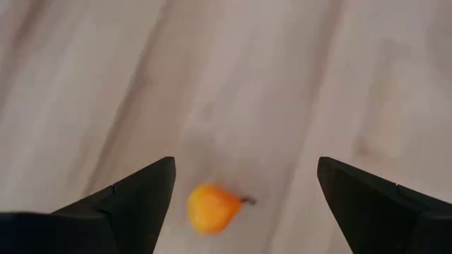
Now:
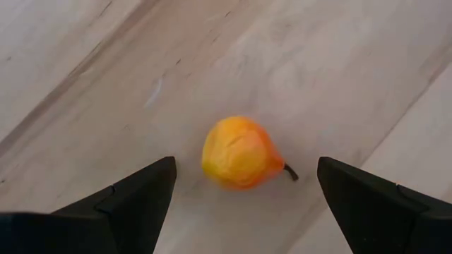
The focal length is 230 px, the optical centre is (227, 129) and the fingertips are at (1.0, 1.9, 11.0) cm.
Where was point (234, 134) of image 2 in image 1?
[203, 201]
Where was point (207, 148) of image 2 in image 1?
[191, 216]
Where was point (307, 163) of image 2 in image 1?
[258, 189]
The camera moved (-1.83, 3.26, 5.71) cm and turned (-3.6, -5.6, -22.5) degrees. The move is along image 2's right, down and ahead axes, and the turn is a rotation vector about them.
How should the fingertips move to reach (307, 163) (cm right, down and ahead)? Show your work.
Same point in image 1: (258, 189)
Lens distortion: small
Without the rotation = (258, 189) rotated by (3.6, 5.6, 22.5) degrees = (257, 186)
Parallax in x = 257 - 307 = -50 px
Pixels from centre = 257 - 227 = 30 px
Depth = (focal length * move right - pixels from centre * move ahead) / parallax = (230 * (-1.83) - 30 * 5.71) / (-50) = (-420.9 - 171.3) / (-50) = -592.2 / (-50) = 11.8 cm
Right of the camera = (x - centre x) * depth / focal length = (307 - 227) * 11.8 / 230 = 4.1 cm
Down from the camera = (y - centre y) * depth / focal length = (163 - 129) * 11.8 / 230 = 1.7 cm
From the fingertips = (right, down, depth) - fingertips = (4.1, 1.7, 11.8) - (1.0, 1.9, 11.0) = (3.1, -0.2, 0.8) cm
Between the fingers? maybe
